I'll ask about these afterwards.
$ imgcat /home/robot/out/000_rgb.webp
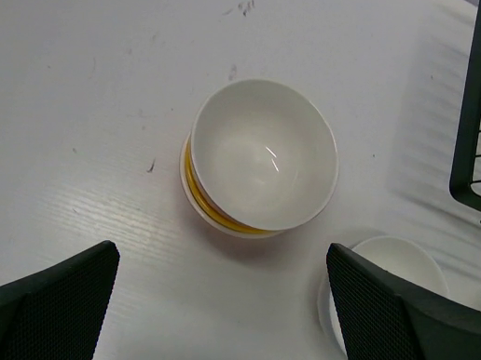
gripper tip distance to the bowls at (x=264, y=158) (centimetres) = 17.5
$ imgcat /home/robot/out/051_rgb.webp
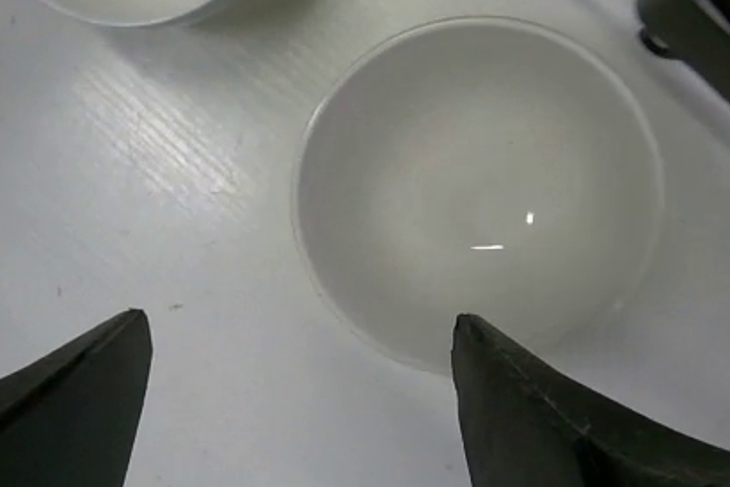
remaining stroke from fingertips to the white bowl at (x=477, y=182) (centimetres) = 12.7
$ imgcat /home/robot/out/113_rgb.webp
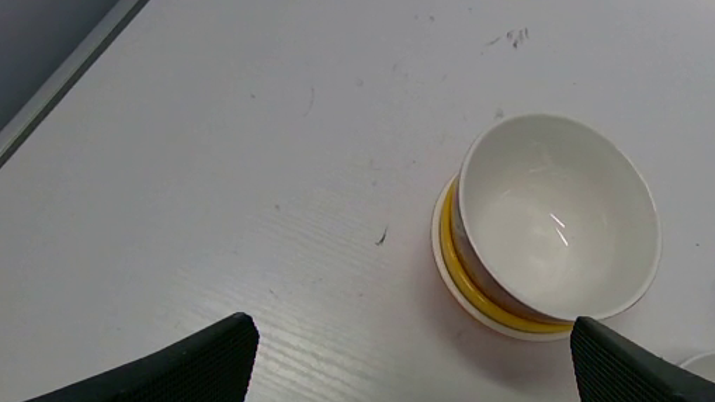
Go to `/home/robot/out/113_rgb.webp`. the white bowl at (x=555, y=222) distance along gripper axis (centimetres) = 14.7
